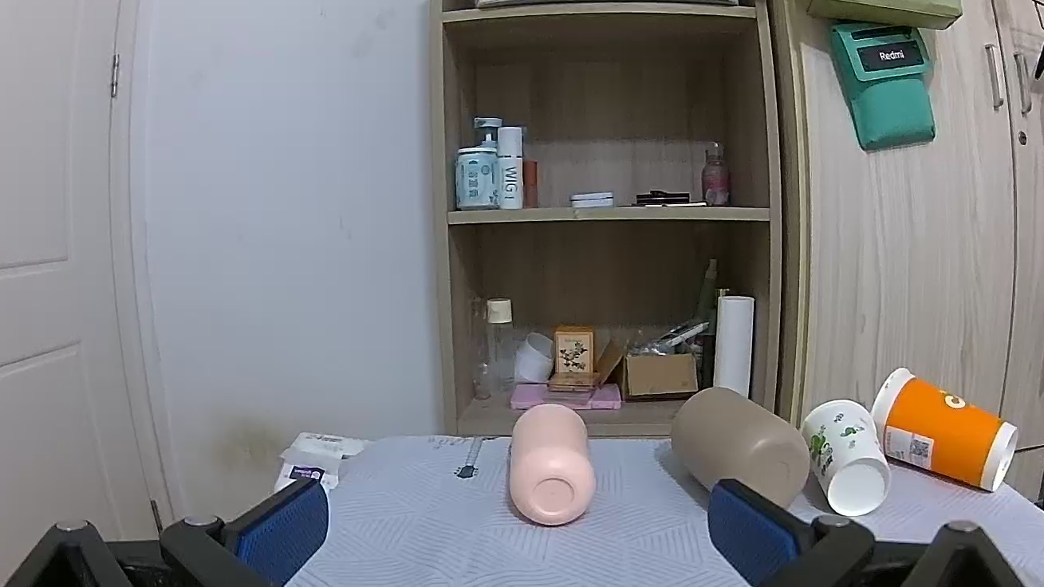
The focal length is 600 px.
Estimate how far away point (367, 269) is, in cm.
122.0
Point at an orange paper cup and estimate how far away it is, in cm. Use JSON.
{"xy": [927, 426], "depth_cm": 41.6}
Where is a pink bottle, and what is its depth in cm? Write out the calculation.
Pixel: (550, 470)
Edges: (510, 464), (591, 464)
Size in pixels = 591 − 510 = 81 px
Actual size ≈ 5.5 cm
Depth = focal length × actual size ÷ size in pixels = 600 × 5.5 ÷ 81 = 40.7 cm
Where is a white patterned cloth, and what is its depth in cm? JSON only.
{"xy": [426, 556], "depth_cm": 36.8}
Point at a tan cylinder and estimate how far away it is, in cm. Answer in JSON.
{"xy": [723, 437], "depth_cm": 40.2}
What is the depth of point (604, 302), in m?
1.098
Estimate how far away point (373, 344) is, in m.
1.250
